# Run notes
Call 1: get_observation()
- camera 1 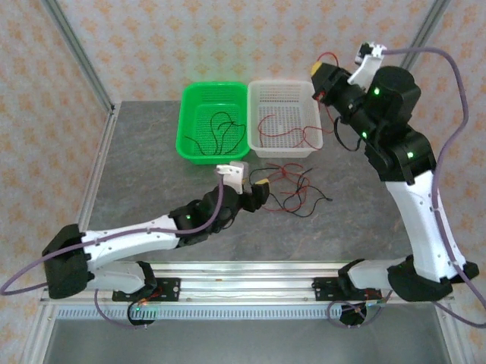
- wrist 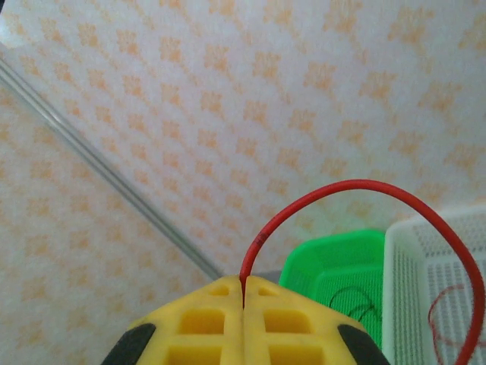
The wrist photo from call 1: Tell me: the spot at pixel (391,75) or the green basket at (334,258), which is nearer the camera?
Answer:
the spot at pixel (391,75)
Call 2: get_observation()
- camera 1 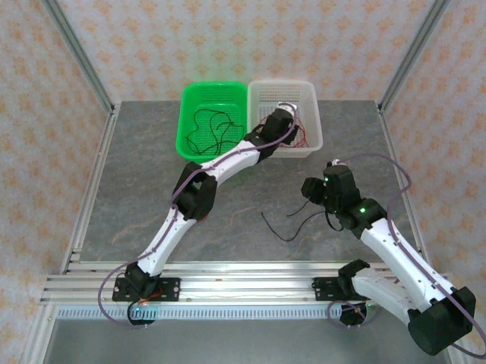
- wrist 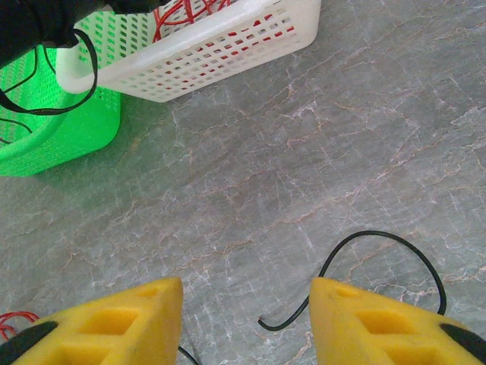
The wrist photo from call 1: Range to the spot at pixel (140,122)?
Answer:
roughly 70.9 cm
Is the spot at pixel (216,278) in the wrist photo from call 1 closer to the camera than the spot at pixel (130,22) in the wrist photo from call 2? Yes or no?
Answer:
no
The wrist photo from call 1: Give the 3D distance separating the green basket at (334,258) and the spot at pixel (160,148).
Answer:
roughly 52.1 cm
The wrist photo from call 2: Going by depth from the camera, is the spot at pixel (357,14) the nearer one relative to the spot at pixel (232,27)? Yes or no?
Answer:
no
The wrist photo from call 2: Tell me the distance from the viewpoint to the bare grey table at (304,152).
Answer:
roughly 26.7 cm
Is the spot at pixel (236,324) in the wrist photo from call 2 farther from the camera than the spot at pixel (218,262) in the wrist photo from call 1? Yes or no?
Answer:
no
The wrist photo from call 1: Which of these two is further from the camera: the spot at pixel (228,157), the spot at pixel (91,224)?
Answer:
the spot at pixel (91,224)
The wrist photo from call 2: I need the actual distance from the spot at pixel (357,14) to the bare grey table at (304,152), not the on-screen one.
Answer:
roughly 14.3 cm
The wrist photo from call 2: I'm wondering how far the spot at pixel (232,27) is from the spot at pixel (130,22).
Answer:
roughly 21.5 cm
